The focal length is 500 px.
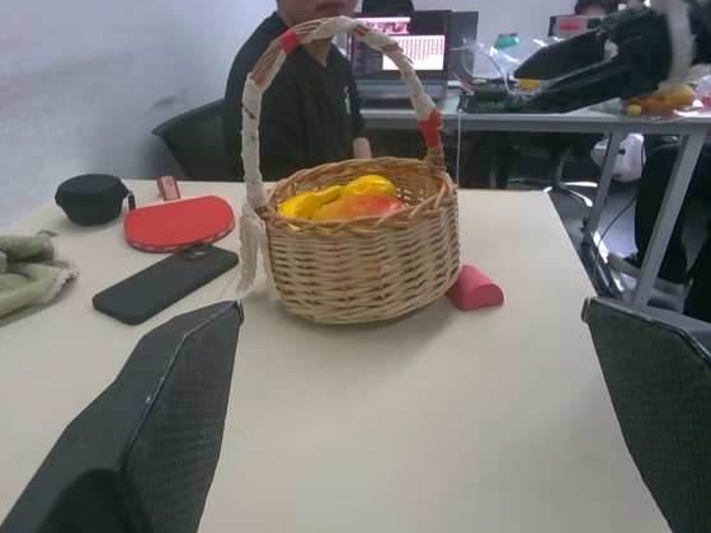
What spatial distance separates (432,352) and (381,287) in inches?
2.79

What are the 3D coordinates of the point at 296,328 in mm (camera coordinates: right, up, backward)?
(-54, -57, -457)

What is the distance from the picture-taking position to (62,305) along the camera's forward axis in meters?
0.52

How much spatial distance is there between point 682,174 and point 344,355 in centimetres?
125.0

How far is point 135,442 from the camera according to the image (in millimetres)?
58

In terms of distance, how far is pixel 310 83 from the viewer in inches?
40.82

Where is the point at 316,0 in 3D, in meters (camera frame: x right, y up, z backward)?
(-0.073, 0.501, -0.947)

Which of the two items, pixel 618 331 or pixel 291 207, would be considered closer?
pixel 618 331

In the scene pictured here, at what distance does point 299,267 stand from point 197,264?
206 millimetres

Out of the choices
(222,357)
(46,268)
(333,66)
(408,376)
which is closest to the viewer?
(222,357)

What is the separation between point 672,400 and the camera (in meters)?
0.07

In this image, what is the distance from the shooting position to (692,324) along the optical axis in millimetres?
77

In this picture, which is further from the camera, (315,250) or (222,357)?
(315,250)

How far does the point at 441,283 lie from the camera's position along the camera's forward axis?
1.532ft

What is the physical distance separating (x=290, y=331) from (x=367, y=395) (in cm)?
10.5

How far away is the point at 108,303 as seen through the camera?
19.98 inches

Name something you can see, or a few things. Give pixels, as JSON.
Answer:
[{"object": "laptop screen", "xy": [428, 53]}]

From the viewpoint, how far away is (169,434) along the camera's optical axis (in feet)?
0.22
